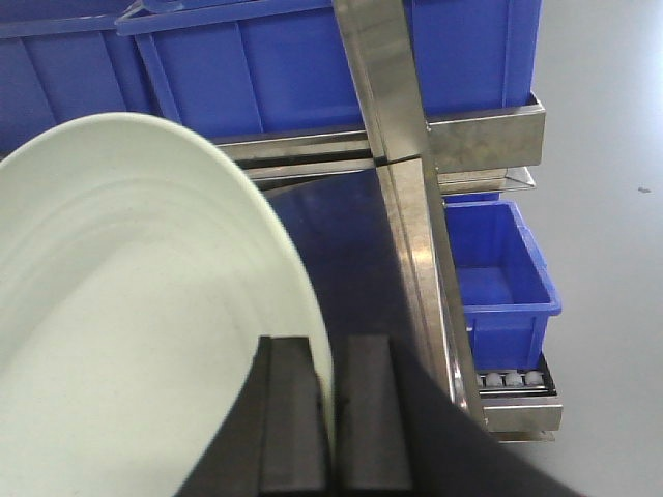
Judging by eye, the surface at <97, 388> is eighteen centimetres from the camera.
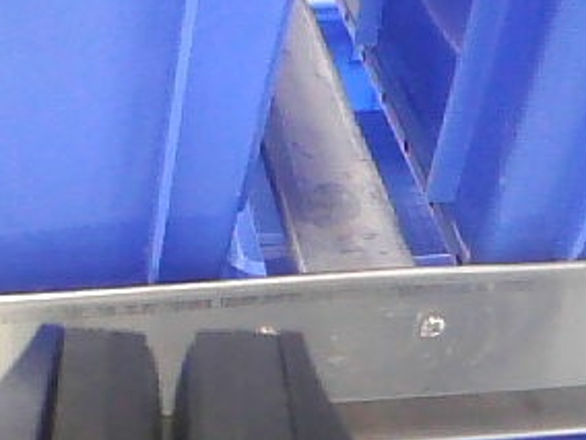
Judging by eye, the surface at <145, 46> is twenty-seven centimetres from the camera.
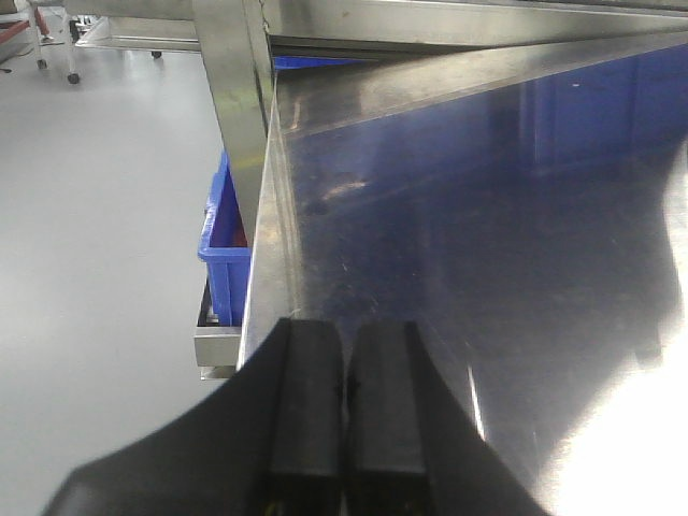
Judging by eye, the surface at <106, 167> is one hundred ninety-five centimetres from the camera.
